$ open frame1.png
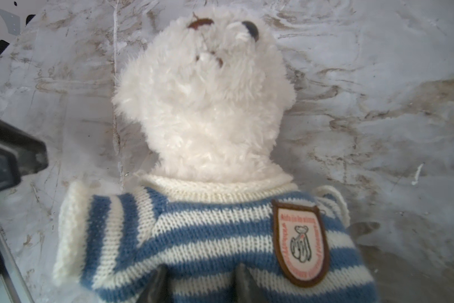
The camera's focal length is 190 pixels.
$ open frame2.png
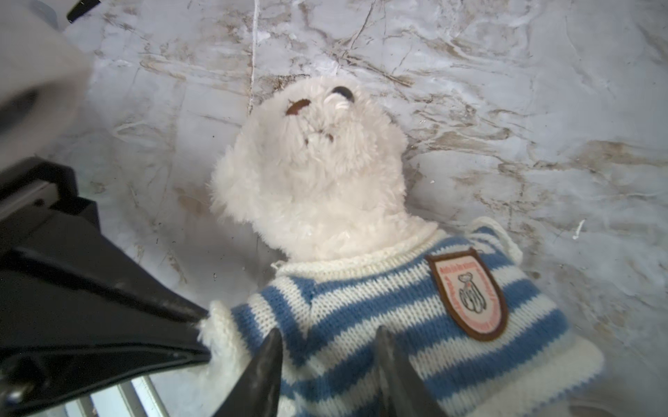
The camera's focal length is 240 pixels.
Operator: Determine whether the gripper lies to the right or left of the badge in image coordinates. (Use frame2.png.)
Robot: left
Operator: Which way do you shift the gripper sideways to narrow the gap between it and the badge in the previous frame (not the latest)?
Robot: right
